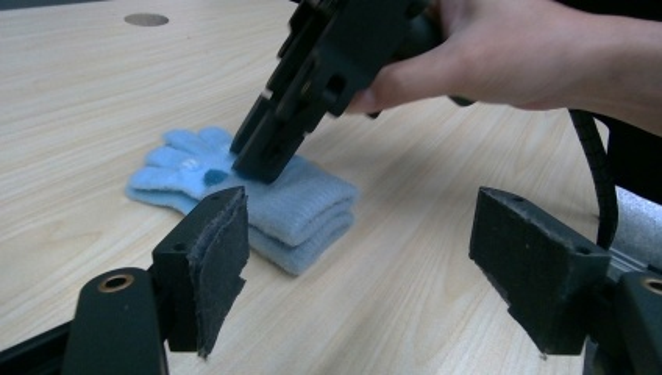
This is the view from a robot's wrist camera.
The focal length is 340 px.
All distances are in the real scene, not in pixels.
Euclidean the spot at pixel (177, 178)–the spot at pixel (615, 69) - 0.232 meters
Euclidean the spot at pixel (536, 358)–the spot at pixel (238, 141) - 0.195 meters
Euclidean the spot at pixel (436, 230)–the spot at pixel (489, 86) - 0.098 meters
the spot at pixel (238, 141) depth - 0.199 meters
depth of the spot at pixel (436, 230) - 0.222 meters
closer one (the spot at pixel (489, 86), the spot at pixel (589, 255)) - the spot at pixel (589, 255)
